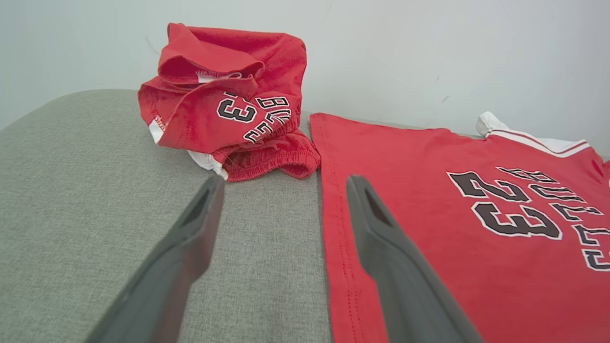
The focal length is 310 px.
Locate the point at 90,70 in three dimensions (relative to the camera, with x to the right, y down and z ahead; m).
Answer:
(-0.413, -0.194, 0.544)

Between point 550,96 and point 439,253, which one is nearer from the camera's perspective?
point 439,253

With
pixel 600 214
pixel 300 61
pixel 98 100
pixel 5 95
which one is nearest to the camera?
pixel 300 61

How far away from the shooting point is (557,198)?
0.330 meters

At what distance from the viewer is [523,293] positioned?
0.223 m

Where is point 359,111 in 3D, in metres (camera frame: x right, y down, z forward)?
(0.109, -0.121, 0.620)

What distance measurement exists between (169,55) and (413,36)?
1.503 feet

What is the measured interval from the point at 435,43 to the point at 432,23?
0.036 metres

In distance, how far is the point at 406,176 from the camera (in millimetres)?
309

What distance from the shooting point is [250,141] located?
22.9 centimetres

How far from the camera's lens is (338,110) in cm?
61.7

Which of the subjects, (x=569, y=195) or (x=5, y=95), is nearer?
(x=569, y=195)

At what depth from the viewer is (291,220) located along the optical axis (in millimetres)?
239

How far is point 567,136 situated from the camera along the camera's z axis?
67.0 cm

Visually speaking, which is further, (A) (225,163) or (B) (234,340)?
(A) (225,163)

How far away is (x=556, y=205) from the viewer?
0.316 metres

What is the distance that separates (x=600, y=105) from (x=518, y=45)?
0.246m

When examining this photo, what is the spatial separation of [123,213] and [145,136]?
110 millimetres

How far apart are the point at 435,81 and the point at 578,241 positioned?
39.0 cm

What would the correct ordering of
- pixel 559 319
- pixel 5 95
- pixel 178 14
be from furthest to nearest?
pixel 5 95 → pixel 178 14 → pixel 559 319

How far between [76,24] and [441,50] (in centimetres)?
65.9

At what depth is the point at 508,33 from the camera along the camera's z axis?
1.787ft

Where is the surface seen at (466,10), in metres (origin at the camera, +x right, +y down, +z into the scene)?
(0.274, -0.274, 0.519)
